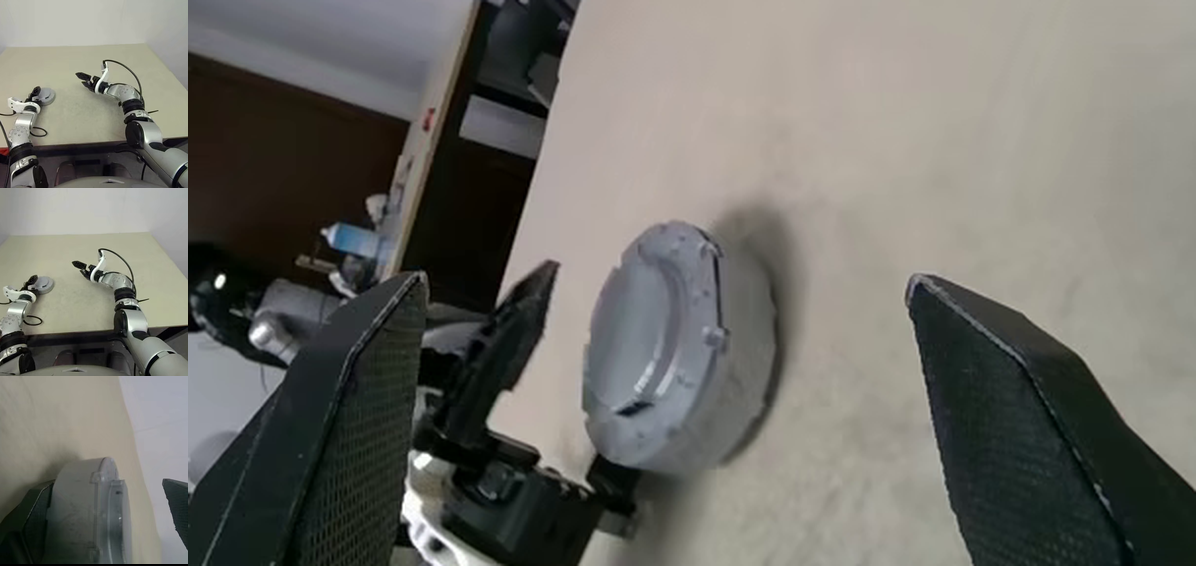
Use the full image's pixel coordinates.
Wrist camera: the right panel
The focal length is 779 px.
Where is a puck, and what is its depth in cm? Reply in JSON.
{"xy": [678, 346], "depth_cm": 24.0}
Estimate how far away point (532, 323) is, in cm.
27.2
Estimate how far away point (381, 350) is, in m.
0.084
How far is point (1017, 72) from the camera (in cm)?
17.6
